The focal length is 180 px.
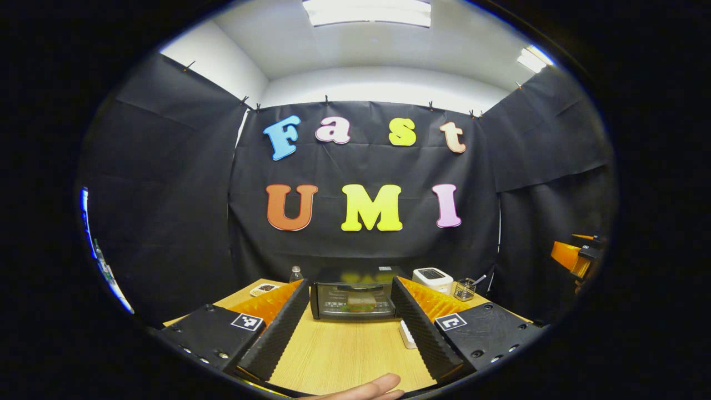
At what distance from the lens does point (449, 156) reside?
987 millimetres

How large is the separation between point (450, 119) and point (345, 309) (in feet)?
4.824

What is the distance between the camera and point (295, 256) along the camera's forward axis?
0.878 metres

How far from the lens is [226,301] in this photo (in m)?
0.455

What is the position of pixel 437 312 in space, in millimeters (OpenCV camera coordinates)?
(52, 76, 81)

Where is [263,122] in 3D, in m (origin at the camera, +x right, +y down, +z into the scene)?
(-0.616, -0.635, 0.987)

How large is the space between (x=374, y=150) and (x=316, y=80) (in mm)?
1234

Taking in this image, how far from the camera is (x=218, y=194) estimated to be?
0.753 metres

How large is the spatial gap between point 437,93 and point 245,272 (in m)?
2.259

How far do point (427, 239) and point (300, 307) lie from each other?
2.919 ft

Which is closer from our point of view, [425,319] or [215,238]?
[425,319]

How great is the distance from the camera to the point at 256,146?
951 millimetres

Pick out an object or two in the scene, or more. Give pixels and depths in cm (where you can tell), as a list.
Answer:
- spoon (480, 280)
- wooden table (345, 356)
- black electric oven (356, 300): 47.6 cm
- small bottle (296, 274): 54.3 cm
- toaster (434, 279): 52.9 cm
- white block (407, 334)

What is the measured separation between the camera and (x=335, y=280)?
49.5 centimetres

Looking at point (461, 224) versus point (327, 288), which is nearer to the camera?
point (327, 288)

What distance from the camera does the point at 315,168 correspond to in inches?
38.29

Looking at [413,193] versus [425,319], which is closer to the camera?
[425,319]

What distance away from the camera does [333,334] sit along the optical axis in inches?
15.56
